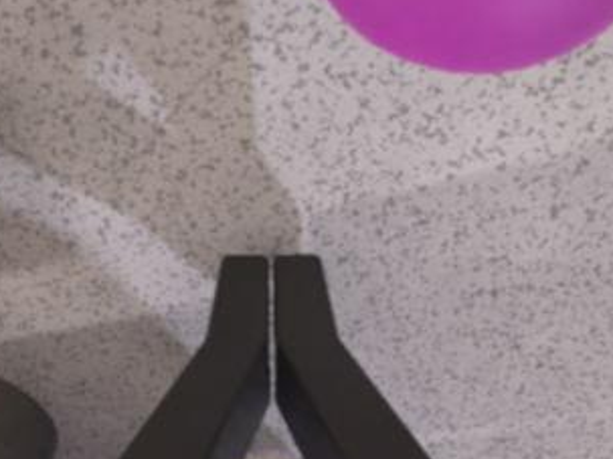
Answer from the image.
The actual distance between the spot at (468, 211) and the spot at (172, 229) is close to 0.055 m.
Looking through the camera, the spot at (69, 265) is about 0.152 m away.
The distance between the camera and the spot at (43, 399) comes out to 0.182 m.
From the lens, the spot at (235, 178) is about 0.138 m away.
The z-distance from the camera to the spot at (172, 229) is 0.146 m.
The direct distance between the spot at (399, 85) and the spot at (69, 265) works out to 0.074 m.
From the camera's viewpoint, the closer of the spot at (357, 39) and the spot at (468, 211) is the spot at (357, 39).
